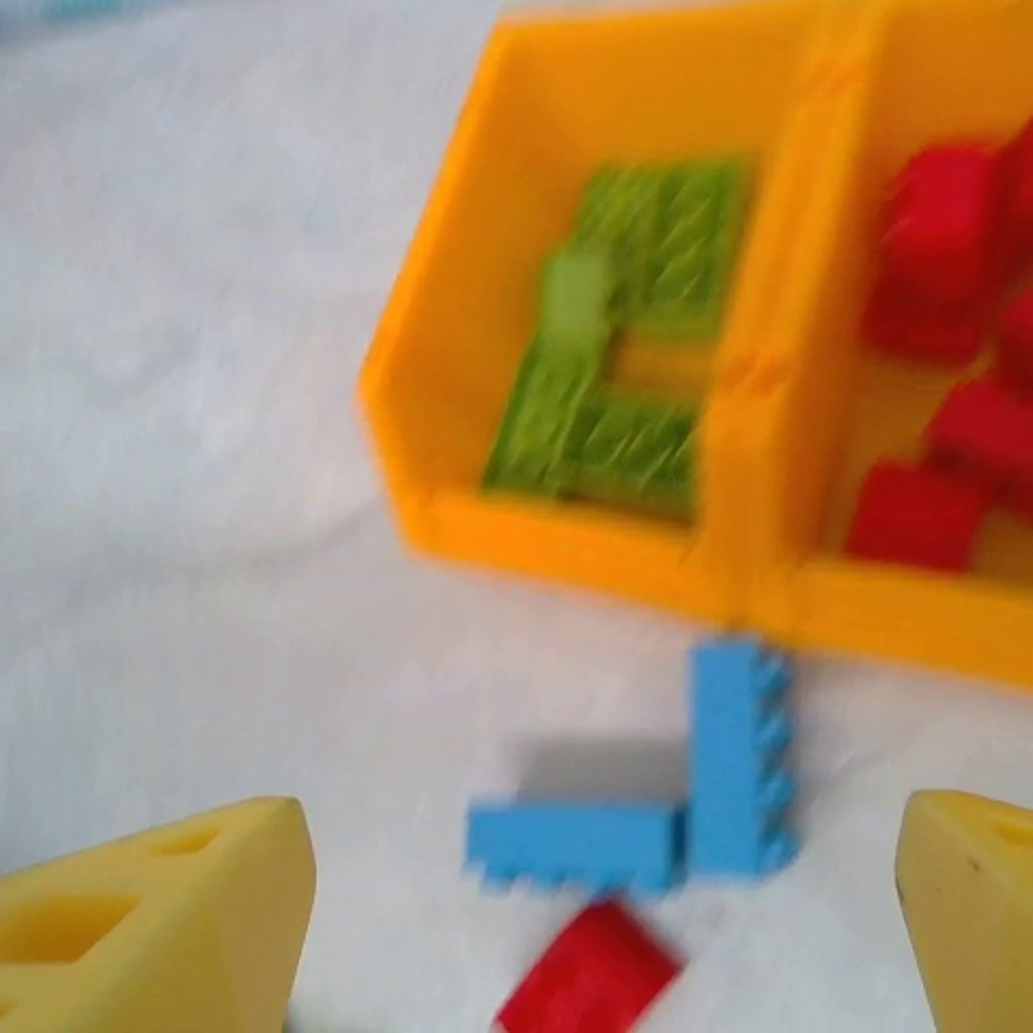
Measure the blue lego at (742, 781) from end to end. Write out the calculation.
Real size ≈ 6.2 cm
Endpoints: (742, 638), (742, 876)
Size in pixels = 876 - 638 = 238 px
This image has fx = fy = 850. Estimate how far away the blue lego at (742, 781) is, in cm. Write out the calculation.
Depth = focal length · real size / size in pixels = 850 · 6.2 / 238 = 22.1 cm
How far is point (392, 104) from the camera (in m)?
0.414
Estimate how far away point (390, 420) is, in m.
0.262
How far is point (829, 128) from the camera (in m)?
0.220
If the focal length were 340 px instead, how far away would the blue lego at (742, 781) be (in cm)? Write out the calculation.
Depth = focal length · real size / size in pixels = 340 · 6.2 / 238 = 8.9 cm
